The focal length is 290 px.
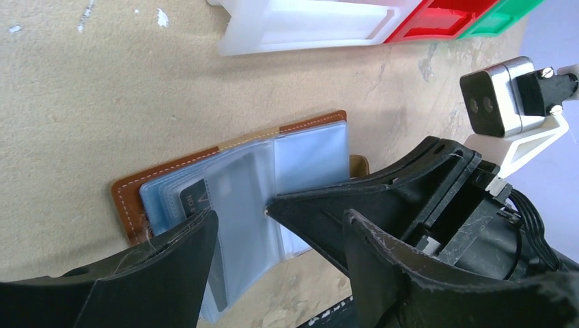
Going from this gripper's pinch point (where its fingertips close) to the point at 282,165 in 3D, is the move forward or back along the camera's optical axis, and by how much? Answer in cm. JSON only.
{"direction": "forward", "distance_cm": 4.5}

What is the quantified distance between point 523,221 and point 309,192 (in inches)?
4.86

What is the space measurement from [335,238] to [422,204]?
5.7cm

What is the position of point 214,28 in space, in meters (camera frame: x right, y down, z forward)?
(-0.042, -0.072, 0.152)

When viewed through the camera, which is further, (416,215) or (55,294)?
(416,215)

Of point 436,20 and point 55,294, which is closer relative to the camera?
point 55,294

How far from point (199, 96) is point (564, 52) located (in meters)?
0.633

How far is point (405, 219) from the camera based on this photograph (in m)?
0.174

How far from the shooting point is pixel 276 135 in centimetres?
18.8

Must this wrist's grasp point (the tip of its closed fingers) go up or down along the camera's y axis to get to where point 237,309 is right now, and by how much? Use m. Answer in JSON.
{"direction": "down", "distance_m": 0.077}

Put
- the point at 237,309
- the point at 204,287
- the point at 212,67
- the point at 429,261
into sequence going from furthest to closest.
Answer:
the point at 237,309, the point at 212,67, the point at 204,287, the point at 429,261

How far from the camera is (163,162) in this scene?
0.496ft

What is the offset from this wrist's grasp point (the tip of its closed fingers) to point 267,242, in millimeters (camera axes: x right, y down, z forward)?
(-11, 27, 53)

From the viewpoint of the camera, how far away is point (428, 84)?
0.323m

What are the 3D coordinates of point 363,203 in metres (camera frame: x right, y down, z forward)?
(0.043, 0.023, 0.182)

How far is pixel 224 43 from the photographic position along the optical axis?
12.6 cm

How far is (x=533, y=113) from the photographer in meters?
0.157

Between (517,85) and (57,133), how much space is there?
224 millimetres

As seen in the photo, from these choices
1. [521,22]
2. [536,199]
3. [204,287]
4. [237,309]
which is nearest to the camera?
[204,287]

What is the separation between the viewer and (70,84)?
0.119 metres

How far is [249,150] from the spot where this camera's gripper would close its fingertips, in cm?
5.0

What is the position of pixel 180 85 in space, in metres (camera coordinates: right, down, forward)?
(-0.057, -0.041, 0.148)

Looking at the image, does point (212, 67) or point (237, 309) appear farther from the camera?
point (237, 309)

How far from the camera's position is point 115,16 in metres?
0.123

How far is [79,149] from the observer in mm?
126

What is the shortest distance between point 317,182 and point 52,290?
17.7 cm

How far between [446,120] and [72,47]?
1.282ft
